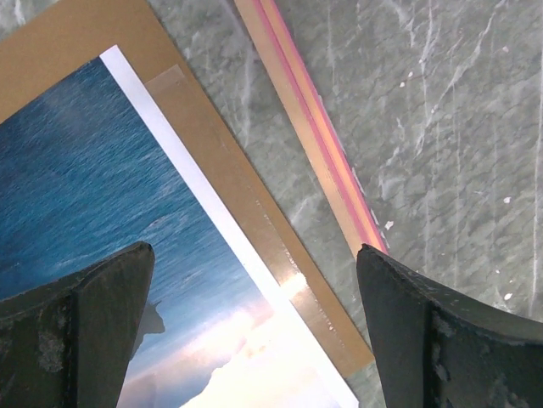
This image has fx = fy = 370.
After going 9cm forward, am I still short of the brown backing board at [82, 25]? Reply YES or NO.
YES
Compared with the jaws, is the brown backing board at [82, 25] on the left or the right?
left
